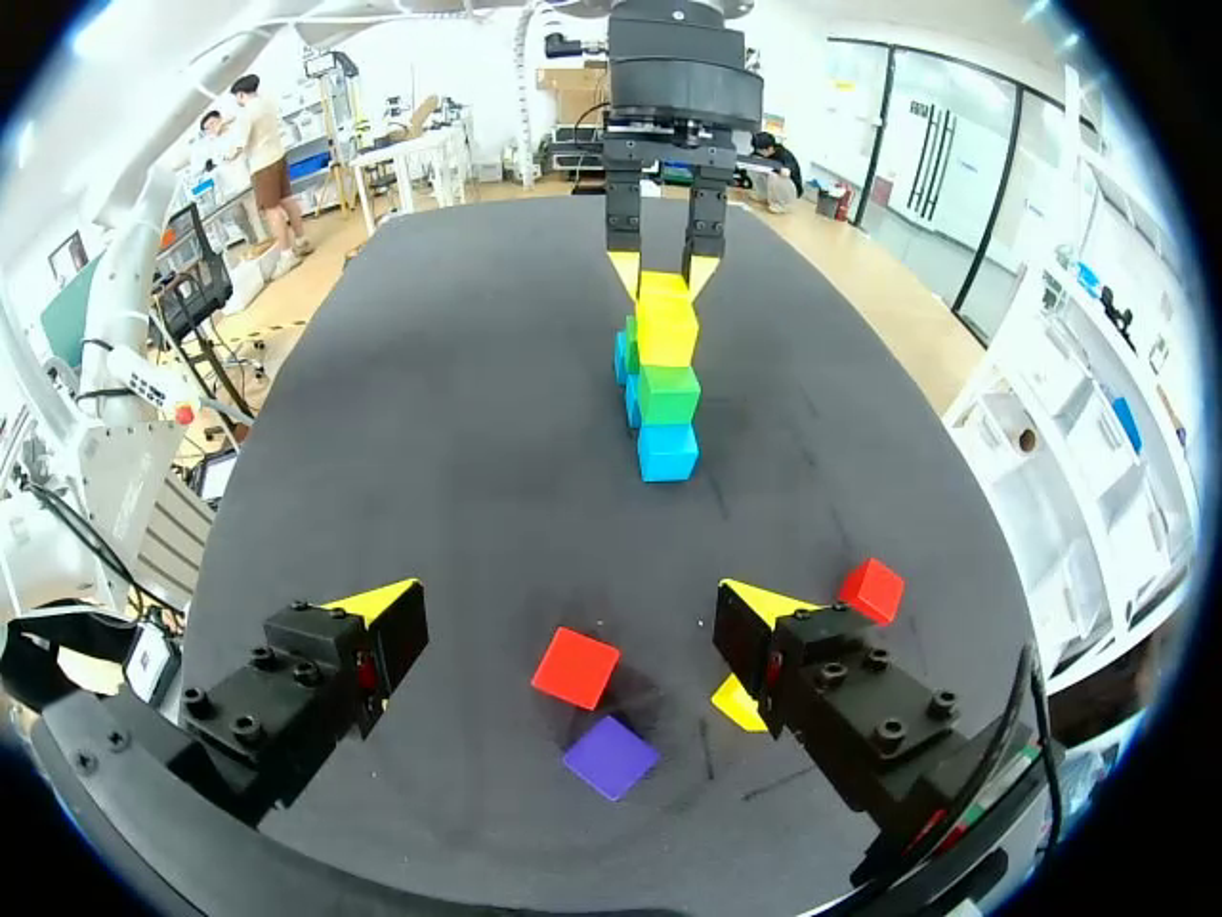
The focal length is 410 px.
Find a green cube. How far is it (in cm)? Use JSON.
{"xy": [669, 386], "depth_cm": 22.5}
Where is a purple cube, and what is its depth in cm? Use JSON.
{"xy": [608, 755], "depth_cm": 13.0}
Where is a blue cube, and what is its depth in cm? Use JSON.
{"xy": [669, 449], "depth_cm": 23.5}
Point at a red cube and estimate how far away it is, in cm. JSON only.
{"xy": [575, 669], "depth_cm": 15.6}
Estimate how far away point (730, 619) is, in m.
0.100
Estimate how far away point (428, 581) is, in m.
0.209
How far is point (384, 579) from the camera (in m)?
0.207
